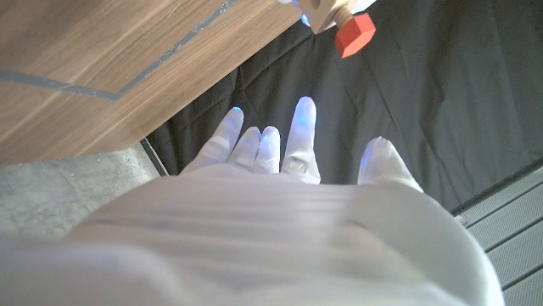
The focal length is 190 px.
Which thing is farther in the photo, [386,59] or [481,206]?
[481,206]

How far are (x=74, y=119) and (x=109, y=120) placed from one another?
69mm

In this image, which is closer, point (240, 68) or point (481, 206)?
point (240, 68)

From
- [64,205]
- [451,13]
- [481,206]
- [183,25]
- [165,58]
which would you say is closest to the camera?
[183,25]

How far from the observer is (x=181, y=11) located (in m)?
0.295

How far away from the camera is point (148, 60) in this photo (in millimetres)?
342

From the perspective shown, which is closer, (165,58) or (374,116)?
(165,58)

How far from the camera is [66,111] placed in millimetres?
328

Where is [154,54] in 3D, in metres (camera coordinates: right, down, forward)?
(-0.217, -0.174, 0.339)

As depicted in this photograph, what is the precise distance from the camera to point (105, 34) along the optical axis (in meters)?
0.254

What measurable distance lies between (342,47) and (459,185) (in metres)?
0.848

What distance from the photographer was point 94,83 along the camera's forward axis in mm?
312

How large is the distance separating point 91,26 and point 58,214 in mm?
379

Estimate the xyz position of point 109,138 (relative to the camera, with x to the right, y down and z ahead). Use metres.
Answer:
(-0.431, -0.051, 0.491)

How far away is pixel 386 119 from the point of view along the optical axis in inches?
25.07

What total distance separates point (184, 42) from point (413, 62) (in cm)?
67.2

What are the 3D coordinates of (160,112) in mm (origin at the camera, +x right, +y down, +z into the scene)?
(-332, -125, 546)

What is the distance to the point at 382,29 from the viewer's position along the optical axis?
59.1cm

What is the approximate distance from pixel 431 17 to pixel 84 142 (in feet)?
3.319

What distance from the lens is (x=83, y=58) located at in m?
0.264

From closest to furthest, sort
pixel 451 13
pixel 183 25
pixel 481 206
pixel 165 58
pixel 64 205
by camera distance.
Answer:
pixel 183 25 → pixel 165 58 → pixel 64 205 → pixel 451 13 → pixel 481 206

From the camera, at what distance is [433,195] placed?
68.8cm

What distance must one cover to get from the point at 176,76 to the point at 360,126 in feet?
1.832
